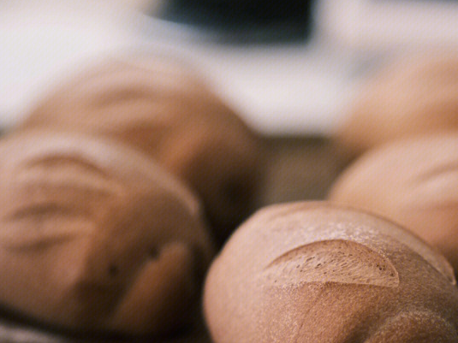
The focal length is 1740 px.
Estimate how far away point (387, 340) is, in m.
0.536
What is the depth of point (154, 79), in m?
0.724
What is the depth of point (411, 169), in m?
0.644
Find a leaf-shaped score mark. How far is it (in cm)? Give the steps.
Position in the image: (332, 265)
Endpoints: (267, 265), (395, 266)
Span in pixels = √((395 - 267)² + (266 - 265)²) = 128 px
Real span ≈ 4.1 cm
Depth = focal length × real span / span in pixels = 1740 × 4.1 / 128 = 55.7 cm
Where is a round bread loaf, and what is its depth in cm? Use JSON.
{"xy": [74, 234], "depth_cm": 61.3}
